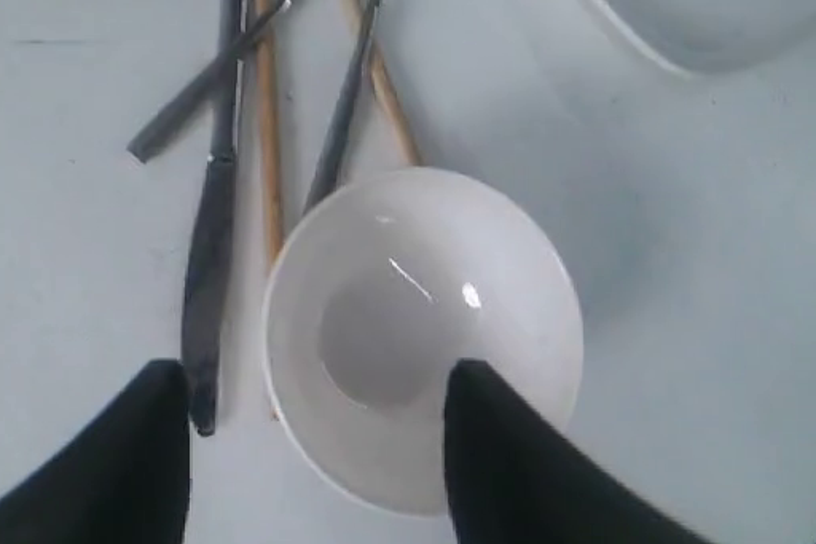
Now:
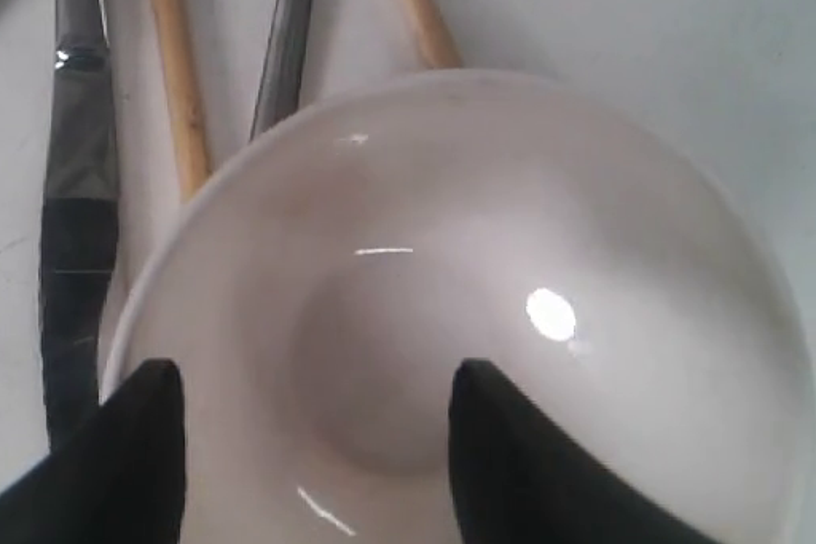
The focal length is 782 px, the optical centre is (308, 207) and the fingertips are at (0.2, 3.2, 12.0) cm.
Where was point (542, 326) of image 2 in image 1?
[469, 300]
